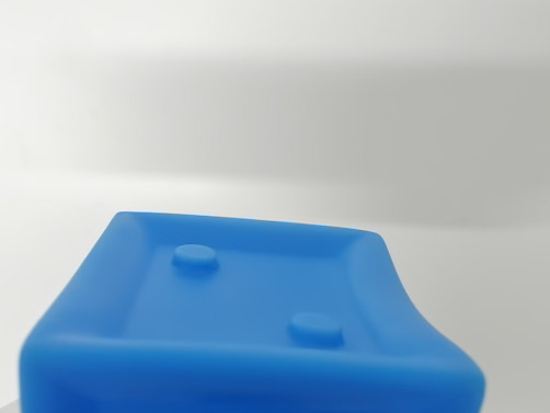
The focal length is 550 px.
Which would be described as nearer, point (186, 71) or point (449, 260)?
point (186, 71)

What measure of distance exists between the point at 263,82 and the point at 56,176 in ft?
0.309

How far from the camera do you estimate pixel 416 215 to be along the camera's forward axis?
9.36 inches

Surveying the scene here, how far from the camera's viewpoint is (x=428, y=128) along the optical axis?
0.748 feet

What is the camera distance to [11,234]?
235 millimetres

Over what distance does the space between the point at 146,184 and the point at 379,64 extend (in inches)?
4.18

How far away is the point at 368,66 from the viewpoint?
0.725 feet

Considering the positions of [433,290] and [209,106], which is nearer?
[209,106]

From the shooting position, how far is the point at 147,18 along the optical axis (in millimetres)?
213

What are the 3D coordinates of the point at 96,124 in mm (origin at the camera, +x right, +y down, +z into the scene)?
(-72, -33, 223)

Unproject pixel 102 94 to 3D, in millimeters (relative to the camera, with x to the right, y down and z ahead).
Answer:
(-69, -45, 220)

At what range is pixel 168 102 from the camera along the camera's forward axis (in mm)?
222

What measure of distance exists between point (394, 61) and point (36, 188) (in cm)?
15.5

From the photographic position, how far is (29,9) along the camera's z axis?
8.32 inches

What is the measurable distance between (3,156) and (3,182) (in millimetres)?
11

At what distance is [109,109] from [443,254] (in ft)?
0.502

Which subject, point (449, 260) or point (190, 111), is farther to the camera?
point (449, 260)

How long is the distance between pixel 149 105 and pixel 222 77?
3.2 centimetres

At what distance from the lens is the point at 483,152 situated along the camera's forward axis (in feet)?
0.759

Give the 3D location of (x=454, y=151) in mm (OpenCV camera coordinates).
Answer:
(73, -22, 231)

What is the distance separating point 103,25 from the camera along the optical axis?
21.4cm
